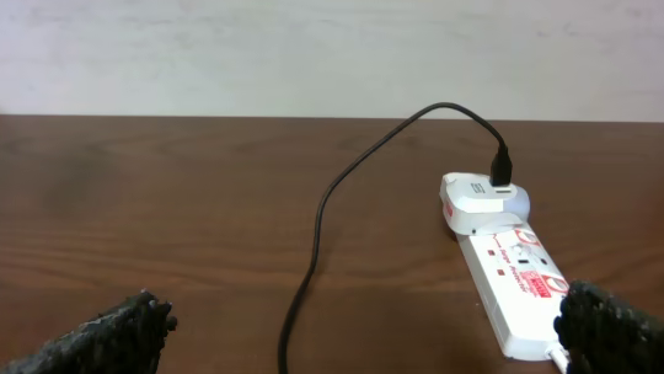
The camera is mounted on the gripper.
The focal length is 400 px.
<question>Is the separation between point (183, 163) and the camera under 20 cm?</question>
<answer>no</answer>
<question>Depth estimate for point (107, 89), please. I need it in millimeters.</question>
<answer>Its depth is about 603 mm.</answer>
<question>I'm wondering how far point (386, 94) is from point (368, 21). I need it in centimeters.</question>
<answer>Approximately 10.8 cm.</answer>
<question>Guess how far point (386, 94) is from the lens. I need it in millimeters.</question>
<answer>Point (386, 94) sits about 594 mm away.</answer>
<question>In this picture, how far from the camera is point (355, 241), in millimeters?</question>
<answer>Looks like 370 mm.</answer>
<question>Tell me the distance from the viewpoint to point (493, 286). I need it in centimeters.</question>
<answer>Around 28.7 cm.</answer>
